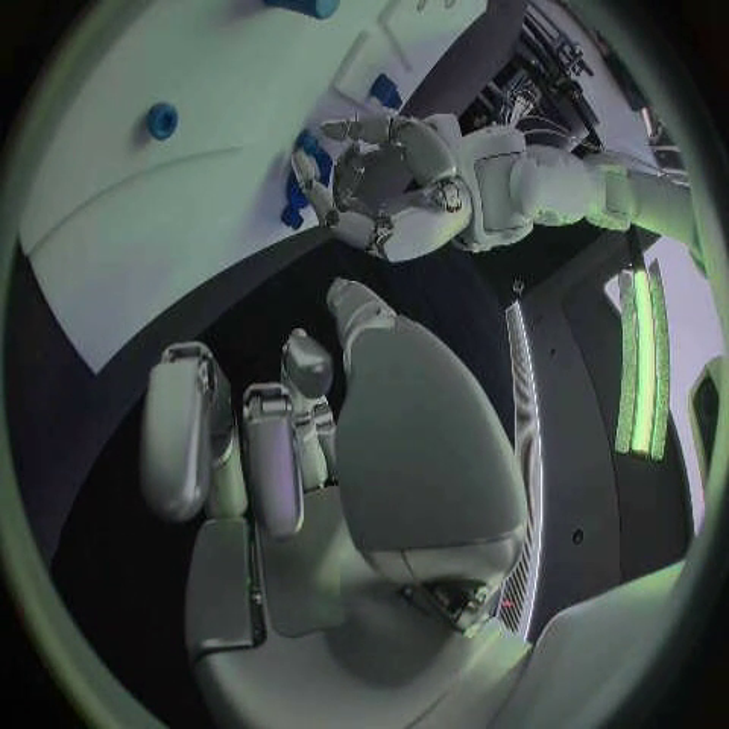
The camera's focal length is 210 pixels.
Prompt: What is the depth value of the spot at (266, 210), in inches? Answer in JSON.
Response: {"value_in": 7.0}

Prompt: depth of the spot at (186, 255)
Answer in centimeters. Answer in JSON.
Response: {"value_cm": 12.3}

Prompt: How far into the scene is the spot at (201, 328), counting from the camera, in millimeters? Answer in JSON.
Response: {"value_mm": 212}

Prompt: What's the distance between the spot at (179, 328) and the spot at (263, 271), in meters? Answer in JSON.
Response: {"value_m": 0.135}

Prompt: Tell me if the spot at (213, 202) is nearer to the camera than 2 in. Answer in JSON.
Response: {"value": false}

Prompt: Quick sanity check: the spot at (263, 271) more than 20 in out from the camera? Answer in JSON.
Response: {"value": false}

